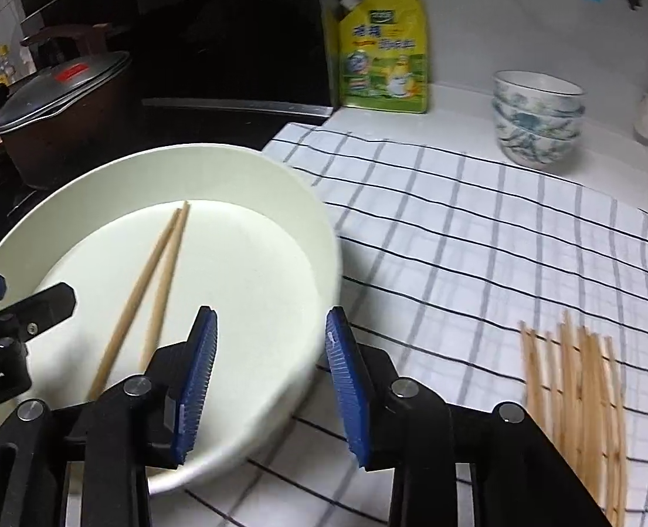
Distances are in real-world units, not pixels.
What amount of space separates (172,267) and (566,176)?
1.467 ft

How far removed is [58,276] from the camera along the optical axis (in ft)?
0.877

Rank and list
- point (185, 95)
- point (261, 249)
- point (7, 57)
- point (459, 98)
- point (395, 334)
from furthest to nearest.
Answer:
1. point (7, 57)
2. point (185, 95)
3. point (459, 98)
4. point (261, 249)
5. point (395, 334)

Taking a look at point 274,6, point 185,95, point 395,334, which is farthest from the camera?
point 185,95

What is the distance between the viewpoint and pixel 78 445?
2.28 inches

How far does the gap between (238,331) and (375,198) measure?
0.191 m

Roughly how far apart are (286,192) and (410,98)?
1.019 ft

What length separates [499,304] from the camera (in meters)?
0.261

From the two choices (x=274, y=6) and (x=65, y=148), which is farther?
(x=274, y=6)

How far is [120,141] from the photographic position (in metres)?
0.331

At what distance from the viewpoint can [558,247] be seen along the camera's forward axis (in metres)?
0.292

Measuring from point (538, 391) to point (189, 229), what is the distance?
30.8 centimetres

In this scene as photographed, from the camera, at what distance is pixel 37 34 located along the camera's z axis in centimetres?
23.6

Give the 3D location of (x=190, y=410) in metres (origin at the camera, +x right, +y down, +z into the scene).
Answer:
(-0.030, 0.036, 0.076)

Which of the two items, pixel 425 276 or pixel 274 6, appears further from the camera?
pixel 274 6

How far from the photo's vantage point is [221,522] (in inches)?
6.42

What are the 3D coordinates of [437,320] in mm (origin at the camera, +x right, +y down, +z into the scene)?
(85, 43, 257)

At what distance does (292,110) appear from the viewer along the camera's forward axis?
501 mm

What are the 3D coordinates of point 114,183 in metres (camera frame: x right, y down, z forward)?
(-0.199, -0.075, 0.295)

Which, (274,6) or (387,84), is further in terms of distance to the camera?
(387,84)

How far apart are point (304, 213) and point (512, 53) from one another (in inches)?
15.43

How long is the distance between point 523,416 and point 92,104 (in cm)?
39.4

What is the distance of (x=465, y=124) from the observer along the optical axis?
454 mm
